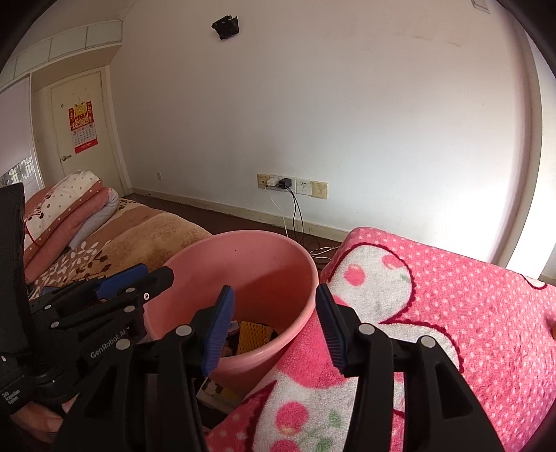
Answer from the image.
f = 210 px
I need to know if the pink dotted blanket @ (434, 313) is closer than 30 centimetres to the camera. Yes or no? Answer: yes
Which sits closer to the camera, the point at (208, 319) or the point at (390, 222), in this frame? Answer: the point at (208, 319)
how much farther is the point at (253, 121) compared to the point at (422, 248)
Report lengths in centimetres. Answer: around 75.9 centimetres
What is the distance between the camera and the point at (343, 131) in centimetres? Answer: around 82.5 centimetres
